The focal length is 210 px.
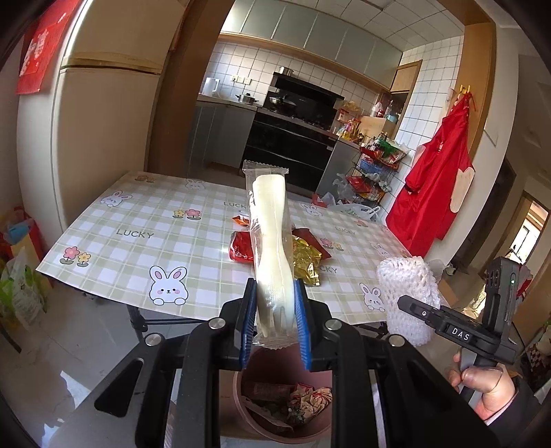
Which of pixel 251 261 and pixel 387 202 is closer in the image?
pixel 251 261

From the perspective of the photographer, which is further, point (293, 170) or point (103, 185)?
point (293, 170)

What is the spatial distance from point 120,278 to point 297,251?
378 millimetres

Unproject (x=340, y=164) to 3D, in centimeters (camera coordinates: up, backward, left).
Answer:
(70.2, -215.6, -72.4)

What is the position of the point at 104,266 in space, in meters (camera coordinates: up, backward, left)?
(-0.071, -0.306, 0.324)

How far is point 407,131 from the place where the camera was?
151.3cm

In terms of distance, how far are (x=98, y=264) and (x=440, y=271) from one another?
1.71 m

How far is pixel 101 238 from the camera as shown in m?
0.35

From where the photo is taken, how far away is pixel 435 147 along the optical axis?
0.86 meters

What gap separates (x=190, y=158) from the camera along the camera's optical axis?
4.930ft

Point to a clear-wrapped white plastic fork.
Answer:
[272,248]

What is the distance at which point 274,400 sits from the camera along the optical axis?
445 mm

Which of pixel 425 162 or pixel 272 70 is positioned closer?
pixel 425 162

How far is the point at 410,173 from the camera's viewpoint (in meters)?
1.04

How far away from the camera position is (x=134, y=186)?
568mm

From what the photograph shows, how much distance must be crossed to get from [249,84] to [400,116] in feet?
6.04

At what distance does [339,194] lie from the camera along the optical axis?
192.4cm

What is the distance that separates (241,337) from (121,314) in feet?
2.93
